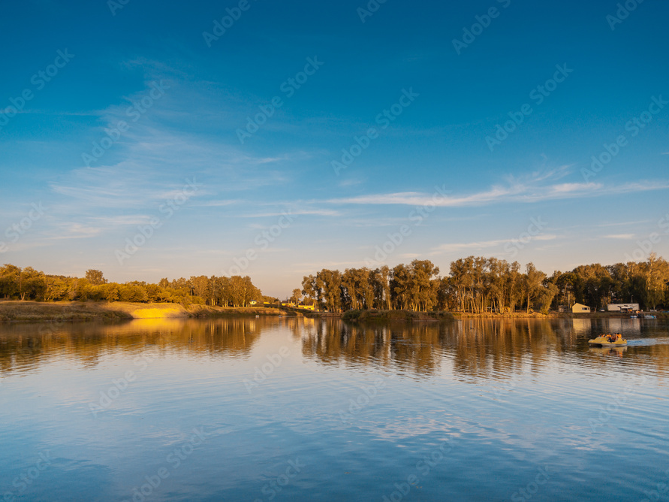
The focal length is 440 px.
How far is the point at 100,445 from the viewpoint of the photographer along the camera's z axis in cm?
1848

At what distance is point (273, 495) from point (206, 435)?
24.0 ft

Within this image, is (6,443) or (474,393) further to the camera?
(474,393)

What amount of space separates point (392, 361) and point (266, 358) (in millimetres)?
14142

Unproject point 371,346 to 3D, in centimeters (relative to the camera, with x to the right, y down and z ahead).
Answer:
(506, 1332, 6095)

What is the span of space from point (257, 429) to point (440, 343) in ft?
152

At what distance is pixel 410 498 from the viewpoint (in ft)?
44.6

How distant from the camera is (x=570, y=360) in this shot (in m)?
45.3

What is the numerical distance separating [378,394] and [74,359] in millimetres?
33365

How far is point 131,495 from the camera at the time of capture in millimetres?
13729

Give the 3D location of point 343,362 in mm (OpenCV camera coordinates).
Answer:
(903, 11495, 45120)

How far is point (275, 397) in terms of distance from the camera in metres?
28.3

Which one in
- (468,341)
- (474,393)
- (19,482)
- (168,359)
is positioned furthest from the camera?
(468,341)

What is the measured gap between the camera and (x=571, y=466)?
1635 cm

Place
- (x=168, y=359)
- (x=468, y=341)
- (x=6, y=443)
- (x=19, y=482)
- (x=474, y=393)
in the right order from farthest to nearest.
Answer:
(x=468, y=341) > (x=168, y=359) > (x=474, y=393) > (x=6, y=443) > (x=19, y=482)

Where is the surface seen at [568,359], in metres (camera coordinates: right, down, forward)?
(24.08, 11.23, 45.90)

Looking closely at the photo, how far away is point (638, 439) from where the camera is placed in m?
19.4

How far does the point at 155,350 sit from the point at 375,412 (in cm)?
3938

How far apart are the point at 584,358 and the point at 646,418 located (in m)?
26.1

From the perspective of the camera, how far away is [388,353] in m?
52.5

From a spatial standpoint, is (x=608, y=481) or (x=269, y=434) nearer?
(x=608, y=481)

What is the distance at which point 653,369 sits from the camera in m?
38.6
